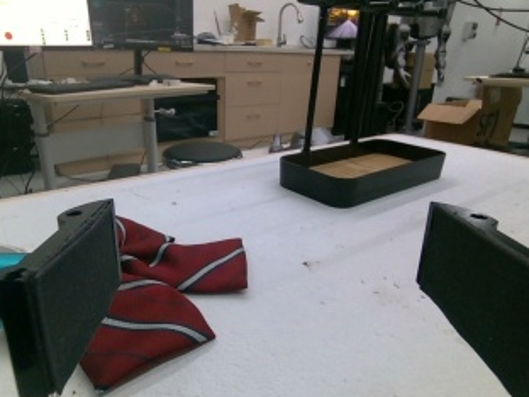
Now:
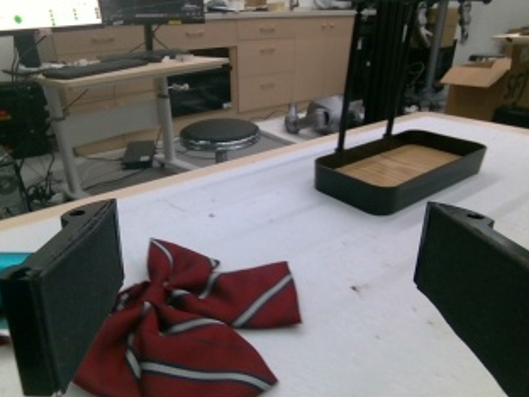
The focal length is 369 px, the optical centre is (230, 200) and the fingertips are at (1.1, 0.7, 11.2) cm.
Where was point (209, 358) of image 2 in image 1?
[146, 311]
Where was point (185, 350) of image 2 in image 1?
[125, 304]
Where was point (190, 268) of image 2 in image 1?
[143, 240]
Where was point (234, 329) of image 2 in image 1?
[179, 291]
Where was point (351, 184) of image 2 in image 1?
[314, 178]
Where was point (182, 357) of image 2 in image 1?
[121, 310]
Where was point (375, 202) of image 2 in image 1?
[336, 196]
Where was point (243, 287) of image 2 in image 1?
[191, 256]
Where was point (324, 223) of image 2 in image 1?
[284, 212]
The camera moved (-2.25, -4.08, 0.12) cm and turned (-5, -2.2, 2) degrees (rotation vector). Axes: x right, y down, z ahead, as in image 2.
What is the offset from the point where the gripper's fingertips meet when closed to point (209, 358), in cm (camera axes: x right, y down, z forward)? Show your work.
Same point in image 1: (146, 311)
Lens distortion: small
With the camera's turn undone = (146, 311) rotated by (5, 2.2, -2) degrees = (166, 279)
Disparity in y = 279 - 358 = -79 px
Pixels from centre = 279 - 200 = 79 px
Depth = (focal length · move down - pixels from centre · move ahead) / disparity = (369 · (-4.08) - 79 · 0.12) / (-79) = (-1505.52 - 9.48) / (-79) = -1515 / (-79) = 19.2 cm
Right of the camera = (x - centre x) · depth / focal length = (209 - 230) · 19.2 / 369 = -1.1 cm
Down from the camera = (y - centre y) · depth / focal length = (358 - 200) · 19.2 / 369 = 8.2 cm
From the fingertips = (right, down, depth) - fingertips = (-1.1, 8.2, 19.2) - (1.1, 0.7, 11.2) = (-2.2, 7.5, 8.0) cm
Between the fingers? no
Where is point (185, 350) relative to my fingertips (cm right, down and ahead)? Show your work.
Same point in image 1: (125, 304)
Lens distortion: small
With the camera's turn undone = (125, 304) rotated by (5, 2.2, -2) degrees = (145, 272)
Disparity in y = 272 - 350 = -78 px
Pixels from centre = 272 - 200 = 72 px
Depth = (focal length · move down - pixels from centre · move ahead) / disparity = (369 · (-4.08) - 72 · 0.12) / (-78) = (-1505.52 - 8.64) / (-78) = -1514.16 / (-78) = 19.4 cm
Right of the camera = (x - centre x) · depth / focal length = (185 - 230) · 19.4 / 369 = -2.4 cm
Down from the camera = (y - centre y) · depth / focal length = (350 - 200) · 19.4 / 369 = 7.9 cm
From the fingertips = (right, down, depth) - fingertips = (-2.4, 7.9, 19.4) - (1.1, 0.7, 11.2) = (-3.5, 7.2, 8.2) cm
Between the fingers? no
